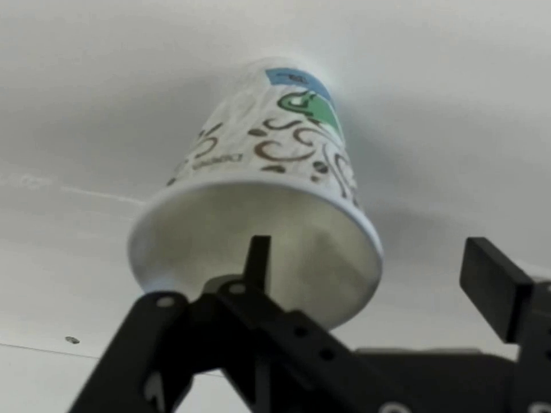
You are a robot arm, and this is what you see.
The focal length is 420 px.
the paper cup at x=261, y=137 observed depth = 138 mm
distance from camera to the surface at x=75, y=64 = 213 mm
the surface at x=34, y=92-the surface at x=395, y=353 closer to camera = the surface at x=395, y=353
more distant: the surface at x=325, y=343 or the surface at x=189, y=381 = the surface at x=189, y=381
